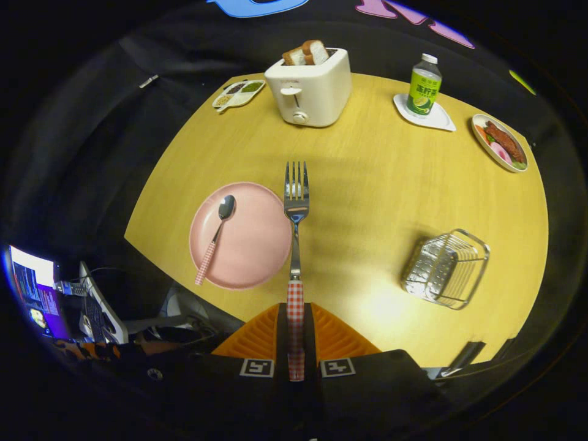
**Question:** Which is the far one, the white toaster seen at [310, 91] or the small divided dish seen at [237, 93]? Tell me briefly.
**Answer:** It would be the small divided dish.

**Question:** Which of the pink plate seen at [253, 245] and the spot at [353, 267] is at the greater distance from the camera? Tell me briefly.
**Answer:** The pink plate seen at [253, 245], by depth.

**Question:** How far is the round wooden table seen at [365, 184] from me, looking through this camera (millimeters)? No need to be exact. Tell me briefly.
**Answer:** The round wooden table seen at [365, 184] sits about 333 millimetres away.

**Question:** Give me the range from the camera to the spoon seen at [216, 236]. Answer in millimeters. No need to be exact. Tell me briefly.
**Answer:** Roughly 358 millimetres.

